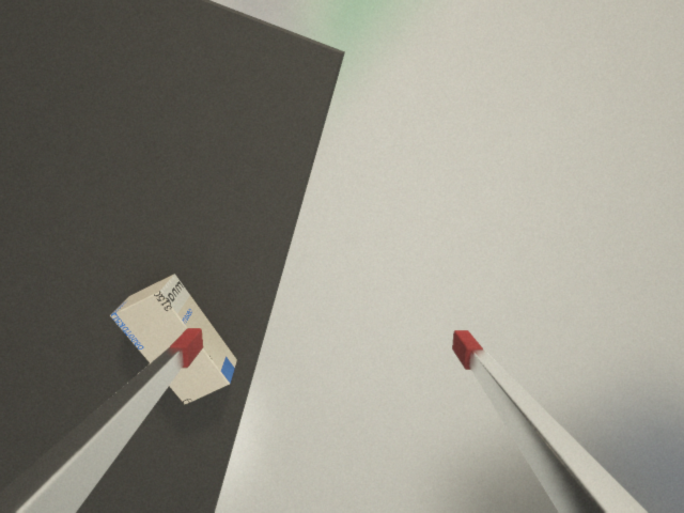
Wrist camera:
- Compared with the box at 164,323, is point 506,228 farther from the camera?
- Yes.
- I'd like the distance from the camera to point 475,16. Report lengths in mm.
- Depth: 822 millimetres.
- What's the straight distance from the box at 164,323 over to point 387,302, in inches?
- approx 34.1 inches
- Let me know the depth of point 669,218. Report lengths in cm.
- Its depth is about 105.2 centimetres.
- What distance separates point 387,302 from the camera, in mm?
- The depth is 1058 millimetres.
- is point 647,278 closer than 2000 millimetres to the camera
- Yes.
